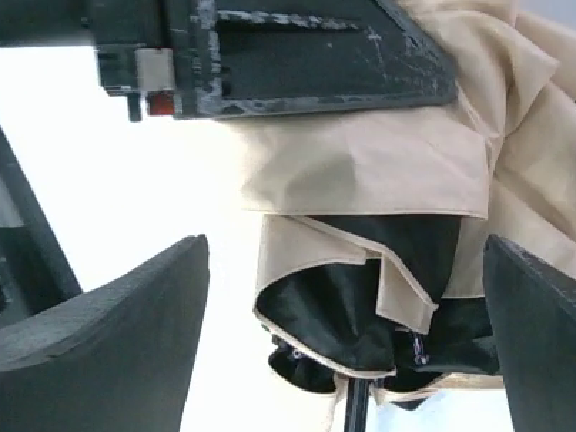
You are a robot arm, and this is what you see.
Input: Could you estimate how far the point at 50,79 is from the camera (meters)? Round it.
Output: Estimated at 0.33 meters.
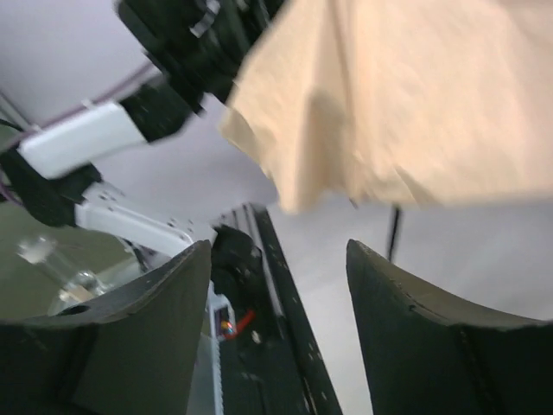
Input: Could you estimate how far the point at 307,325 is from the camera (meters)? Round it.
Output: Estimated at 0.52 meters.
